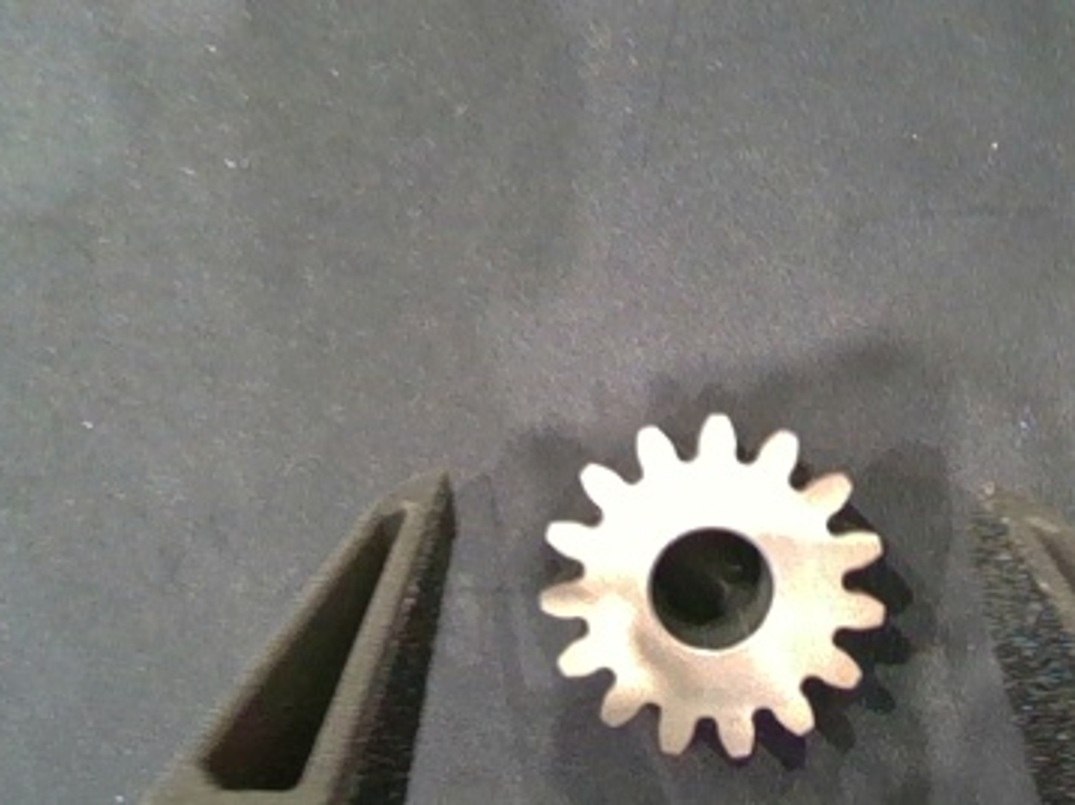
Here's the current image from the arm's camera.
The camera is 14.1 cm above the table.
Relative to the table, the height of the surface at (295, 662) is 5.1 cm.
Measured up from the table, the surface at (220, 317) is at 0.0 cm.
